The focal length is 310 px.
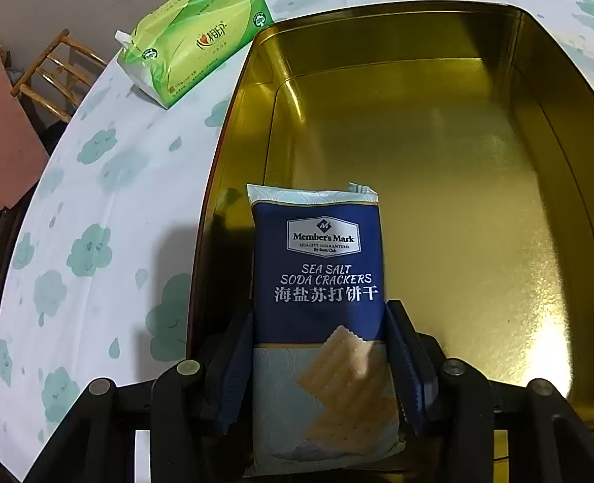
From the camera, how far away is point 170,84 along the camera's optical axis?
0.223m

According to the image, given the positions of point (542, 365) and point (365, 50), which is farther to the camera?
point (365, 50)

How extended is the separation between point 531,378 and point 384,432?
6.9 centimetres

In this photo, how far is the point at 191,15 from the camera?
0.681 feet

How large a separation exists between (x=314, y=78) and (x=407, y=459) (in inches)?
8.86

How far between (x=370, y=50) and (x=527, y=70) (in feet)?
0.349

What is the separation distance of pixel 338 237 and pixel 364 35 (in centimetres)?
14.3

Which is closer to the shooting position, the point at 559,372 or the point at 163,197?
the point at 559,372

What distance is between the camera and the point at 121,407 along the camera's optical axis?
0.068 m

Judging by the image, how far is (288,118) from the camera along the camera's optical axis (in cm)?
18.5

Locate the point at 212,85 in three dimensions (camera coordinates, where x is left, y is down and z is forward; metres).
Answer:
(0.074, -0.130, 0.235)

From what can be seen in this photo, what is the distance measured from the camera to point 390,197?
0.483ft

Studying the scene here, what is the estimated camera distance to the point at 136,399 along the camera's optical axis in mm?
72

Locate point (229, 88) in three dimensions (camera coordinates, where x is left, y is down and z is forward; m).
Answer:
(0.056, -0.121, 0.226)

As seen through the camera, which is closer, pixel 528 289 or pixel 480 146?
pixel 528 289

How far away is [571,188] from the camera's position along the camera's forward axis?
11.6 cm

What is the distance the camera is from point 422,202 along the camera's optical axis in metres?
0.141

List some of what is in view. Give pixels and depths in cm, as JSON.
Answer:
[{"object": "cloud-print tablecloth", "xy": [109, 208], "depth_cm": 21.6}]
